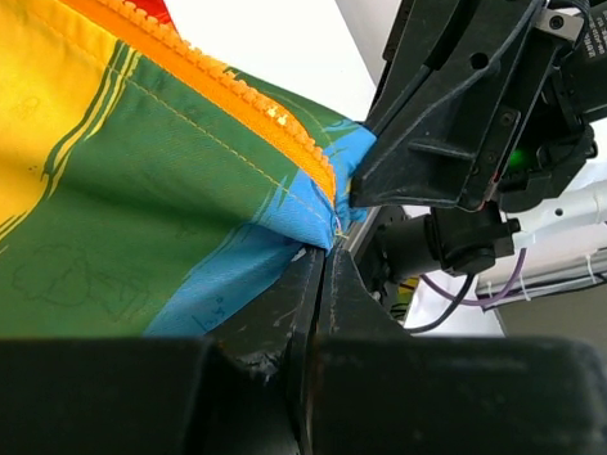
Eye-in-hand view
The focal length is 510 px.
| the orange toothed zipper at (179, 49) z distance from camera (centimetres) | 14.4 |
| the point at (387, 270) distance to camera (centimetres) | 54.0 |
| range to the point at (553, 366) (centimetres) | 3.2 |
| spatial distance the orange toothed zipper at (179, 49) to the point at (387, 270) (centimetres) | 42.7 |
